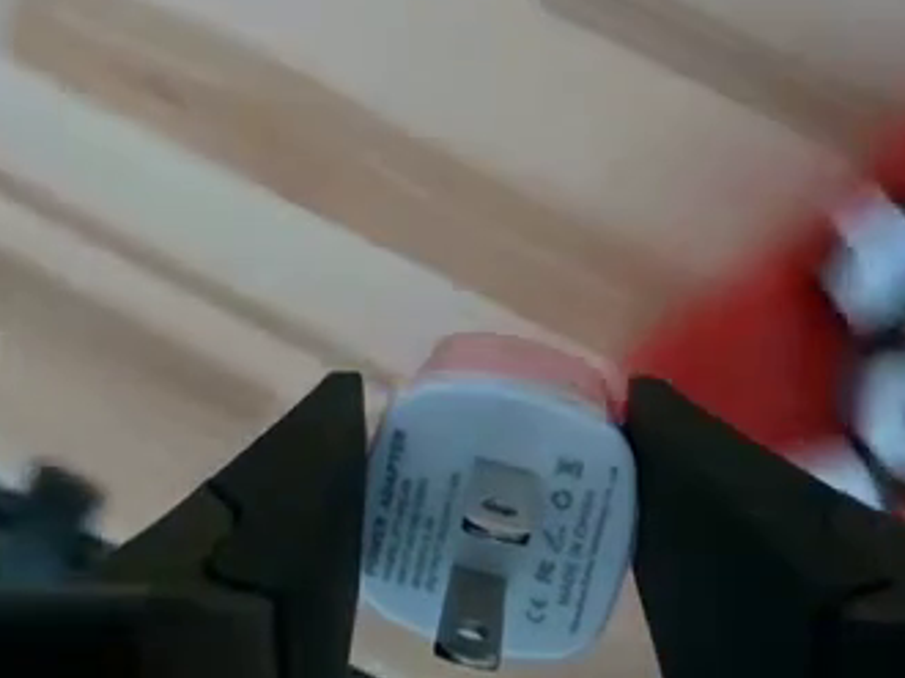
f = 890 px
- Are my fingertips within 11 inches of the red basket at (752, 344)?
= yes
